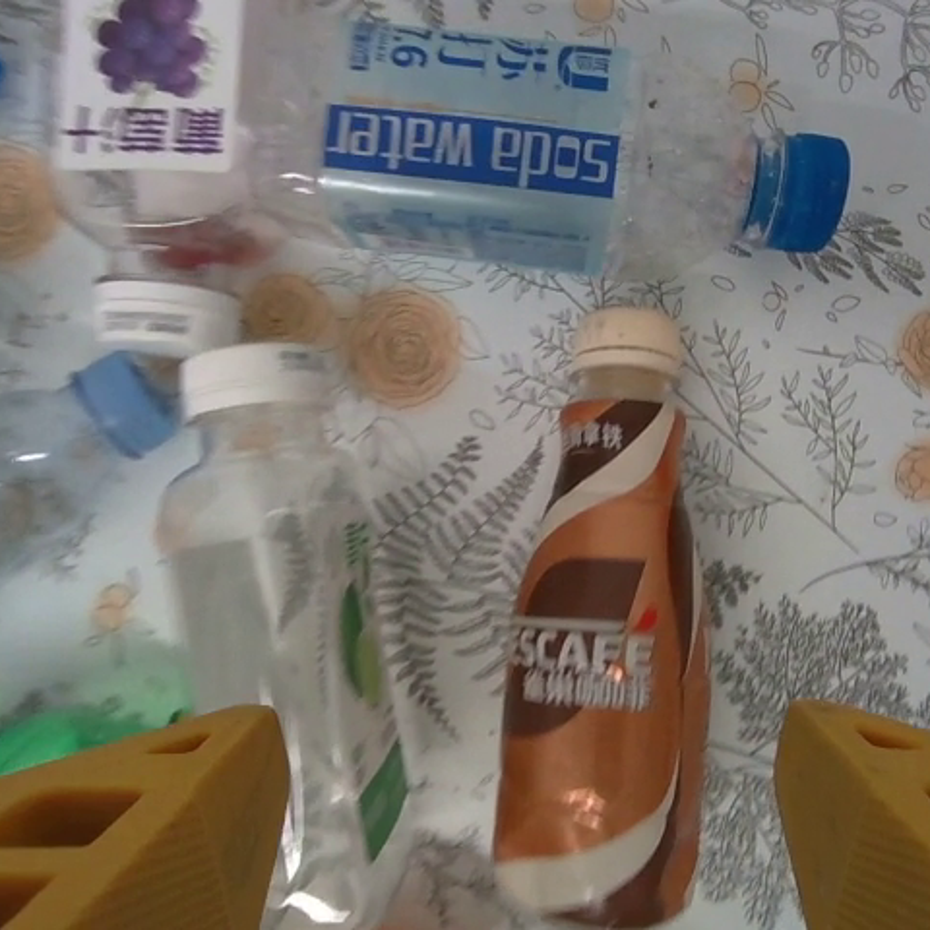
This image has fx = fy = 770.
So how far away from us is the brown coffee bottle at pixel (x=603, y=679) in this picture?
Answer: 7.5 inches.
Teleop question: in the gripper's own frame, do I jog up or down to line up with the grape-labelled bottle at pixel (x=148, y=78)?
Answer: Up.
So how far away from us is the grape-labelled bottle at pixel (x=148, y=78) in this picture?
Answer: 8.5 inches.
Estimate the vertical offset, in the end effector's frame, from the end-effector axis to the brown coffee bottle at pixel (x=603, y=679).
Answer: Down by 2.4 inches.
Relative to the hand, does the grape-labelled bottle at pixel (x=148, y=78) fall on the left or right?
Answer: Left.
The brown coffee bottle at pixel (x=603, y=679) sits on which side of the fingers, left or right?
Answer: Right.
